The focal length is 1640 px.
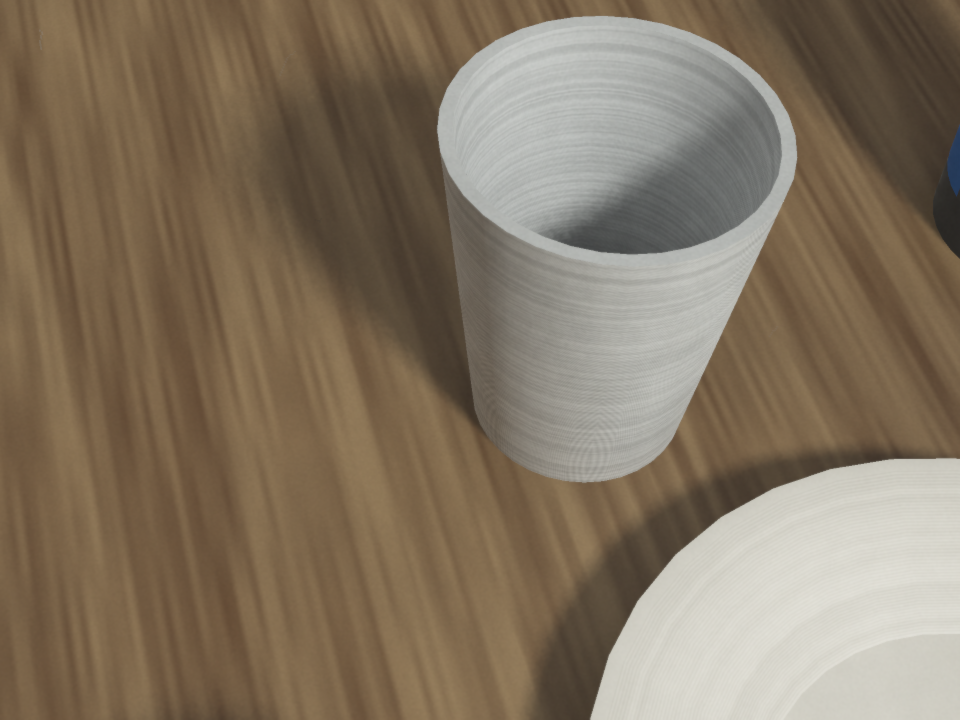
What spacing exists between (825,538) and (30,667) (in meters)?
0.170

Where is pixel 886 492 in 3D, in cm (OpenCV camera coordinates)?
(8.9, 2.9, 35.8)

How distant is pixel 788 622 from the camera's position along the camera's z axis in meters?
0.345

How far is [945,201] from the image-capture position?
0.426 meters

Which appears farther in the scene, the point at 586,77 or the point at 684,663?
the point at 586,77

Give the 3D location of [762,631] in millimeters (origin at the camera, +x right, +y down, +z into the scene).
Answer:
(59, 57, 342)

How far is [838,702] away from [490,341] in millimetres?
104

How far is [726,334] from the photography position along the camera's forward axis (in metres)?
0.407

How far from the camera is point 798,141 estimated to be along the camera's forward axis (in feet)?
1.482

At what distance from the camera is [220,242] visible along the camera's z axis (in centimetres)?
41.8

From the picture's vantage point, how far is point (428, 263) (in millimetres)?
417

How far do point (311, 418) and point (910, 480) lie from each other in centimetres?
13.7

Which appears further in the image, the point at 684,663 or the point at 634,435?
the point at 634,435

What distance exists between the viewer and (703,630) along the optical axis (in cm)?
33.8

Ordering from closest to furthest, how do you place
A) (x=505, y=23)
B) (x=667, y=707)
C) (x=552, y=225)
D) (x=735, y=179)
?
(x=667, y=707)
(x=735, y=179)
(x=552, y=225)
(x=505, y=23)

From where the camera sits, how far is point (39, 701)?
1.102 feet

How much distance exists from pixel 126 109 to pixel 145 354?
0.285 feet
